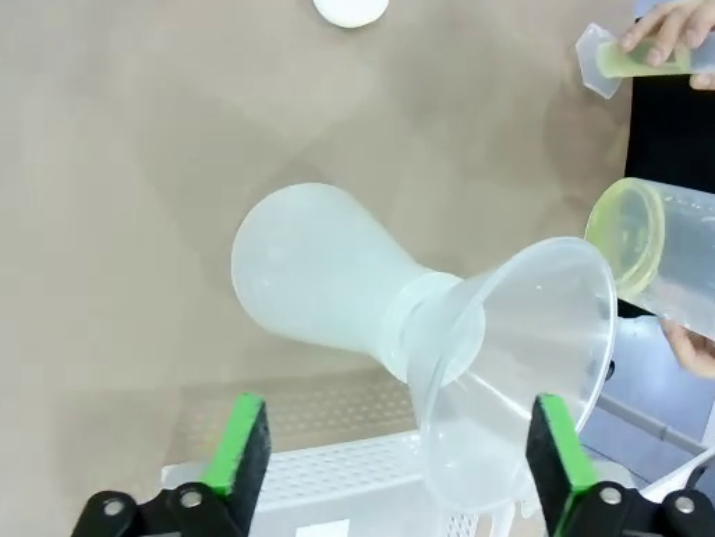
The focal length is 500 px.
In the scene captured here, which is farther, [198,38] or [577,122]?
[577,122]

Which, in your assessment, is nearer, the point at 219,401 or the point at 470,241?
the point at 219,401

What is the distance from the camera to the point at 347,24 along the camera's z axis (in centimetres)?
31.4

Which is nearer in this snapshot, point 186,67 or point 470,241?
point 186,67

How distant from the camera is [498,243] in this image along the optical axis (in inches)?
16.44

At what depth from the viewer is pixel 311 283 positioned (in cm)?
33.9

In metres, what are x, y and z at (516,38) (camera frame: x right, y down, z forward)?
(0.133, -0.196, 0.383)

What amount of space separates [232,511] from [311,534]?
344 mm

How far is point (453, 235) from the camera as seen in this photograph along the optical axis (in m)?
0.394

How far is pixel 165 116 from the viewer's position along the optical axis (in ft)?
0.942

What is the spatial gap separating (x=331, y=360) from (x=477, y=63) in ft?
0.847

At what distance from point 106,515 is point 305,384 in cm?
28.2

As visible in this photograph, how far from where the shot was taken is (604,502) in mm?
87

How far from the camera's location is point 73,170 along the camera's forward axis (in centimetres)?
26.9

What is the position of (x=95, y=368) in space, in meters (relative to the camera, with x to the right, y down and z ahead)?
(-0.172, 0.064, 0.296)

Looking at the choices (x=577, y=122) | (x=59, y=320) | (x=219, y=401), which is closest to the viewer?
(x=59, y=320)

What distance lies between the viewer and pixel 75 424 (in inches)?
11.62

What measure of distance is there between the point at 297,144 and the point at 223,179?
2.14 inches

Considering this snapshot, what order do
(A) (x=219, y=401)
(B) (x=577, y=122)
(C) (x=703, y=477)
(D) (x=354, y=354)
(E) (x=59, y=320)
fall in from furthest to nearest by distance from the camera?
(C) (x=703, y=477), (B) (x=577, y=122), (D) (x=354, y=354), (A) (x=219, y=401), (E) (x=59, y=320)

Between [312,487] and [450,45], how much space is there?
0.339 metres

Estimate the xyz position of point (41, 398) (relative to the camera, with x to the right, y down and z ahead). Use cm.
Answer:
(-21.1, 8.4, 28.2)

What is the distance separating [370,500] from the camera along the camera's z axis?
414 millimetres

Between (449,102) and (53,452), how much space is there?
38.7cm
